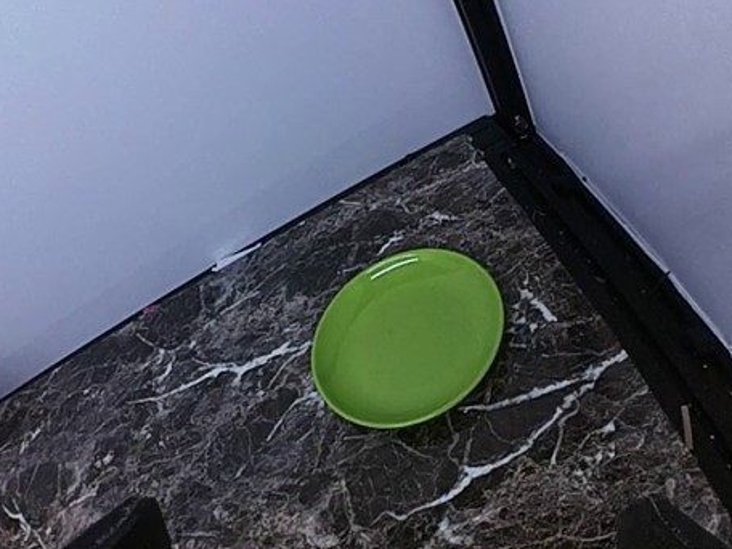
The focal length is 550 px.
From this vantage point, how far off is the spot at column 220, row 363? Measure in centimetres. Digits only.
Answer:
49.0
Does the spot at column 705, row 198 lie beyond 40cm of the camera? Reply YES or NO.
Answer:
NO
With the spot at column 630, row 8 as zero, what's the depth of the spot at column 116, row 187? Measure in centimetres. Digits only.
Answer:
25.9
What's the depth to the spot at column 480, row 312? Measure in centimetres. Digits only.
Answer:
38.3
